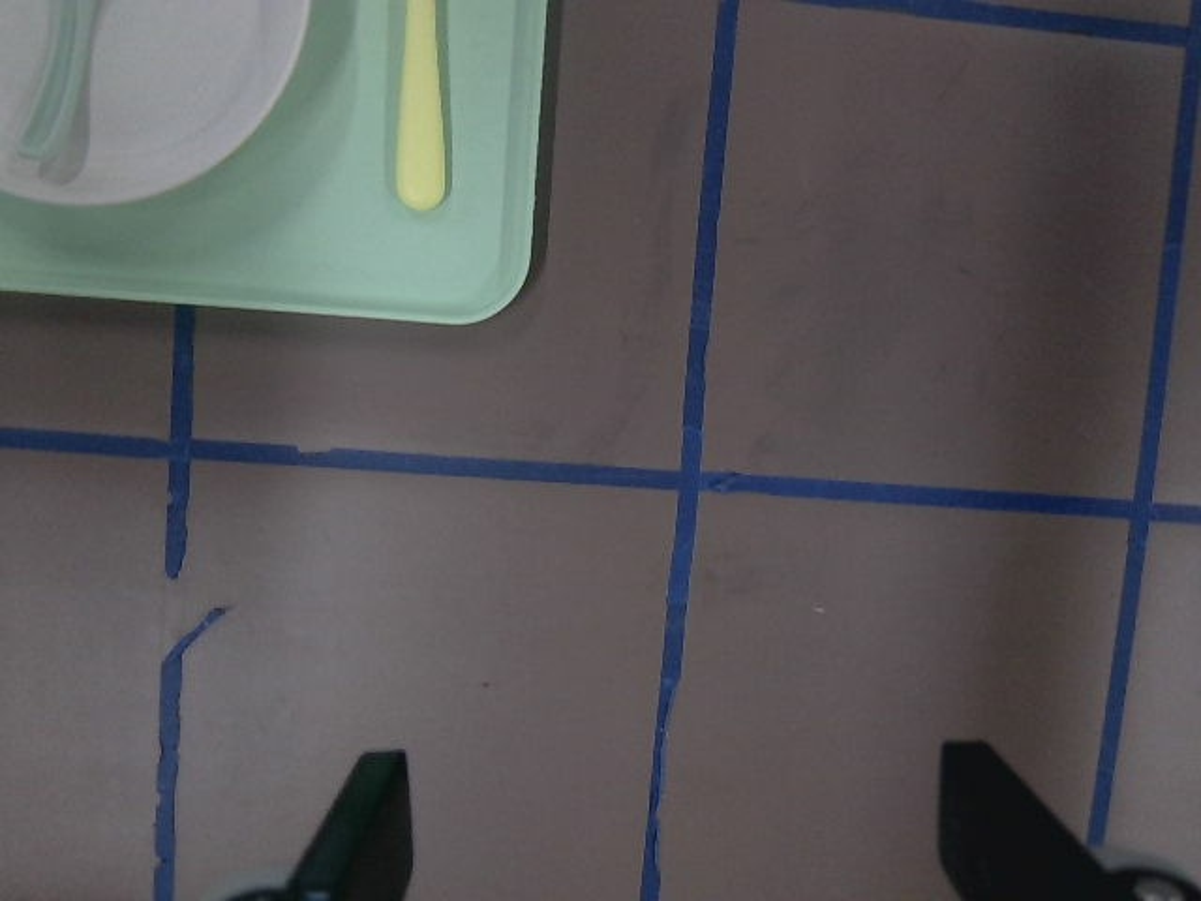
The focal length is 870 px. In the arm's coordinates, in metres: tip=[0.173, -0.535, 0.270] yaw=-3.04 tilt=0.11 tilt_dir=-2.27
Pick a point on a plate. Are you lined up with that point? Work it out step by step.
Plate: at (190, 76)
Going straight down, the gripper lands at: (591, 555)
Gap right in the image ≈ -0.177 m
Gap up in the image ≈ 0.226 m
Image right, in the arm's axes = (cos(yaw), sin(yaw)) = (cos(-3.04), sin(-3.04)) = (-0.995, -0.101)
Image up, in the arm's axes = (-sin(yaw), cos(yaw)) = (0.101, -0.995)
Move = gap right × image right + gap up × image up = -0.177 × (-0.995, -0.101) + 0.226 × (0.101, -0.995) = (0.199, -0.207) m
Target = tip + move = (0.173, -0.535) + (0.199, -0.207) = (0.372, -0.742) m
Distance to move = √(0.199² + (-0.207)²) = 0.287 m
Lined up (within 0.02 m)? 0.287 ≥ 0.02, so no
